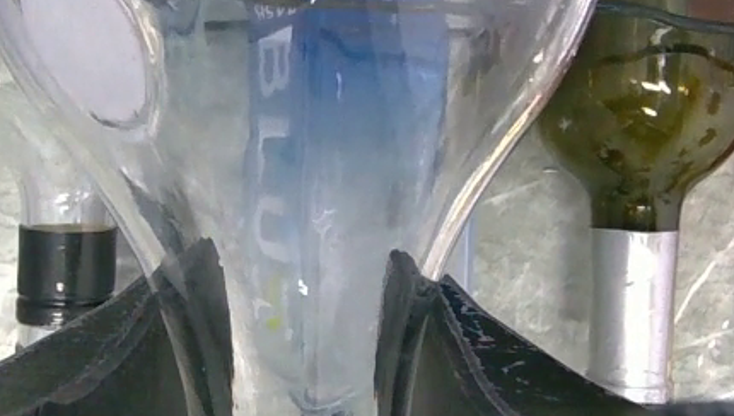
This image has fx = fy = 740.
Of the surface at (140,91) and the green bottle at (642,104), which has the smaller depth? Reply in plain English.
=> In the comparison between the surface at (140,91) and the green bottle at (642,104), the closer to the camera is the surface at (140,91).
